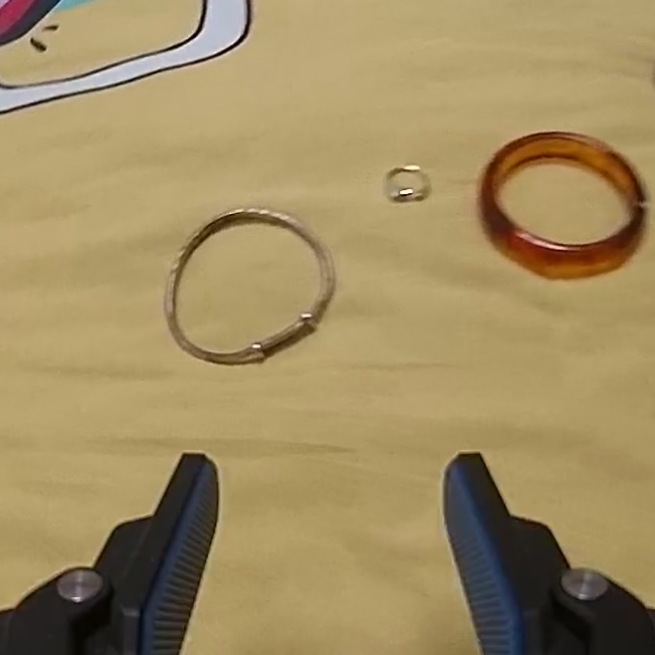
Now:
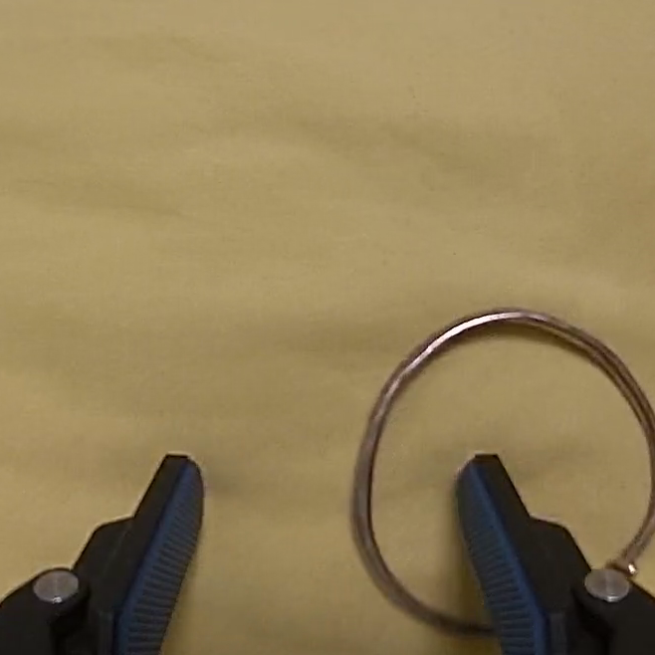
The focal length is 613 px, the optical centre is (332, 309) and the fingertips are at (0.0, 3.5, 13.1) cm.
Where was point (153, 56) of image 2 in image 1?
[78, 143]
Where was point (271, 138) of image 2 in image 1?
[130, 167]
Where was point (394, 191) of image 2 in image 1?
[183, 175]
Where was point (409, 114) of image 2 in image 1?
[196, 139]
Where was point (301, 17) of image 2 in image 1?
[150, 107]
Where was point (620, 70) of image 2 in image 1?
[324, 81]
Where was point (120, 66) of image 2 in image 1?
[63, 152]
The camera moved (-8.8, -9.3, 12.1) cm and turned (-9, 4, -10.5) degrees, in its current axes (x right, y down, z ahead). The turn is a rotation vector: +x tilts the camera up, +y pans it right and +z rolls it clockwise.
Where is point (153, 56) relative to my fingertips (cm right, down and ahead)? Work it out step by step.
In image 1: (78, 143)
Lens distortion: too large to triangulate
Depth by eye ≈ 16.1 cm
Right of the camera ≈ -5.2 cm
Down from the camera ≈ -7.3 cm
Offset = (right, down, depth) − fingertips = (-5.2, -7.3, 16.1) − (0.0, 3.5, 13.1) = (-5.2, -10.8, 3.0) cm
Between the fingers? no
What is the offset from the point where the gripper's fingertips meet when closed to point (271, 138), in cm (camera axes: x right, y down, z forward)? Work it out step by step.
In image 1: (130, 167)
Lens distortion: too large to triangulate
Depth by eye ≈ 14.9 cm
Right of the camera = (x − centre x) × depth / focal length = (271 − 332) × 14.9 / 613 = -1.5 cm
Down from the camera = (y − centre y) × depth / focal length = (138 − 309) × 14.9 / 613 = -4.2 cm
Offset = (right, down, depth) − fingertips = (-1.5, -4.2, 14.9) − (0.0, 3.5, 13.1) = (-1.5, -7.7, 1.8) cm
Between the fingers? no
